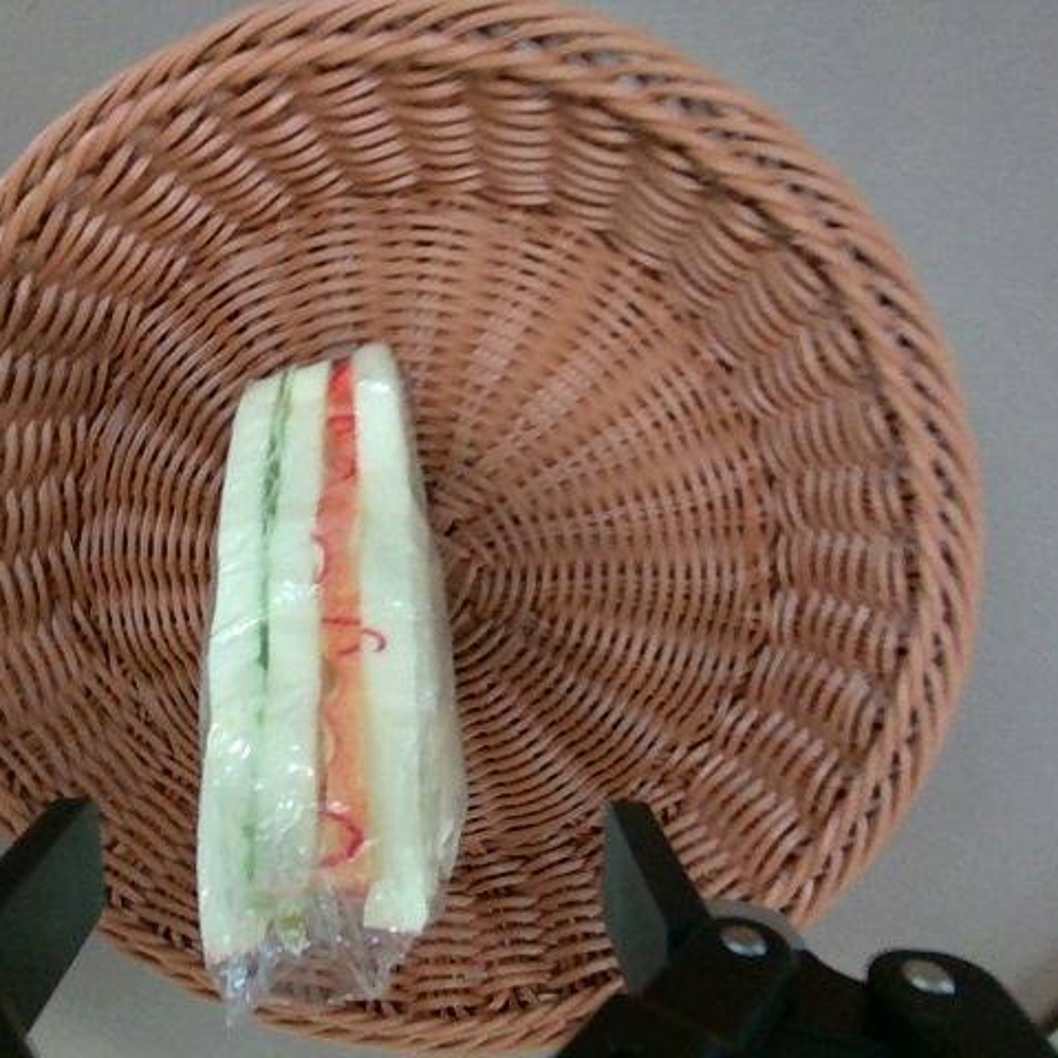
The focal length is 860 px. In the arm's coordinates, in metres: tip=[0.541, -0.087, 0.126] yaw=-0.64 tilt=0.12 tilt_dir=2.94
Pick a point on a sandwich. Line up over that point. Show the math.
Sandwich: pixel (325, 673)
Where the gripper would land: (371, 777)
Gap right in the picture ≈ -0.013 m
Gap up in the picture ≈ 0.016 m
Picture right, in the arm's axes = (cos(yaw), sin(yaw)) = (cos(-0.64), sin(-0.64)) = (0.802, -0.597)
Picture up, in the arm's axes = (-sin(yaw), cos(yaw)) = (0.597, 0.802)
Move = gap right × picture right + gap up × picture up = -0.013 × (0.802, -0.597) + 0.016 × (0.597, 0.802) = (-0.001, 0.021) m
Target = tip + move = (0.541, -0.087) + (-0.001, 0.021) = (0.540, -0.066) m
Distance to move = √((-0.001)² + 0.021²) = 0.021 m
Already lined up (within 0.02 m)? 0.021 ≥ 0.02, so no
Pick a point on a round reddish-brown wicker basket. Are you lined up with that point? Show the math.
Round reddish-brown wicker basket: pixel (748, 397)
Where the gripper would land: (371, 777)
Gap right in the picture ≈ 0.095 m
Gap up in the picture ≈ 0.072 m
Picture right, in the arm's axes = (cos(yaw), sin(yaw)) = (cos(-0.64), sin(-0.64)) = (0.802, -0.597)
Picture up, in the arm's axes = (-sin(yaw), cos(yaw)) = (0.597, 0.802)
Move = gap right × picture right + gap up × picture up = 0.095 × (0.802, -0.597) + 0.072 × (0.597, 0.802) = (0.119, 0.001) m
Target = tip + move = (0.541, -0.087) + (0.119, 0.001) = (0.660, -0.086) m
Distance to move = √(0.119² + 0.001²) = 0.119 m
Lined up (within 0.02 m)? 0.119 ≥ 0.02, so no
